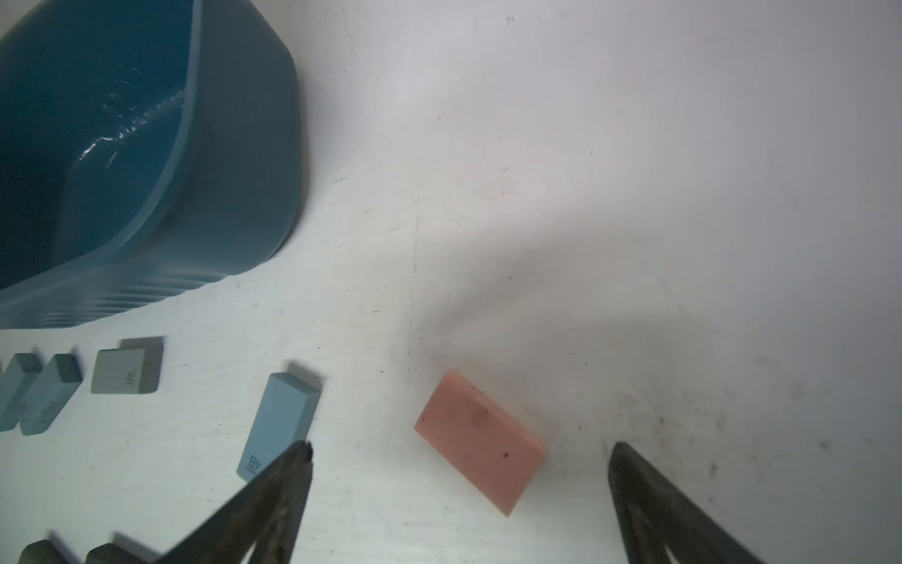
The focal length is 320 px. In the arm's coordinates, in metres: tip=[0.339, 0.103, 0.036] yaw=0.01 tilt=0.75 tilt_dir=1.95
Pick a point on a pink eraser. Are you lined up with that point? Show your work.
Pink eraser: at (480, 440)
Spot straight below the gripper: (474, 443)
Offset right in the image ≈ 0.002 m
Offset up in the image ≈ 0.001 m
Image right, in the arm's axes = (cos(yaw), sin(yaw)) = (cos(0.01), sin(0.01)) = (1.000, 0.010)
Image up, in the arm's axes = (-sin(yaw), cos(yaw)) = (-0.010, 1.000)
Move = offset right * image right + offset up * image up = 0.002 * (1.000, 0.010) + 0.001 * (-0.010, 1.000) = (0.002, 0.001) m
Goal = tip + move = (0.339, 0.103) + (0.002, 0.001) = (0.341, 0.104) m
Length of the move = sqrt(0.002^2 + 0.001^2) = 0.002 m
Lined up (within 0.02 m)? 0.002 < 0.02, so yes
